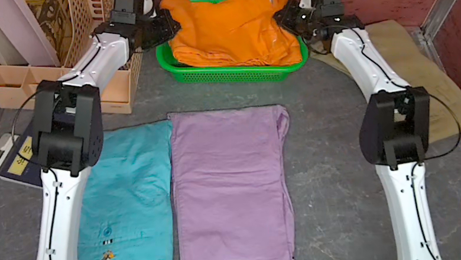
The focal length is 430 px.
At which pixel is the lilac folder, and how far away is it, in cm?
(29, 45), 97.5 cm
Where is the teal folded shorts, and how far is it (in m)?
(126, 243), 0.823 m
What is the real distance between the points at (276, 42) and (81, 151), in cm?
58.5
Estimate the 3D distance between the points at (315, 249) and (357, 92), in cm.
41.7
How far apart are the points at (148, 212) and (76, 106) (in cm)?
34.0
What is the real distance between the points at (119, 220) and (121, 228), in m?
0.02
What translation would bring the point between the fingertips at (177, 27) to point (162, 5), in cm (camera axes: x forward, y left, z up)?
4.2, 4.1, 6.1
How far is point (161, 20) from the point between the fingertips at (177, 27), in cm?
10.6
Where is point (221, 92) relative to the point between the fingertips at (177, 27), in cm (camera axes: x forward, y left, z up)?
2.3, -11.0, -16.2
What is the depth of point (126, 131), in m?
1.00
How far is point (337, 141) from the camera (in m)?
1.01
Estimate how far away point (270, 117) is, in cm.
102.0
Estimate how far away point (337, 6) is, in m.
0.89
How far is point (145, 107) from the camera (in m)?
1.06
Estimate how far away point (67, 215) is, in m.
0.65
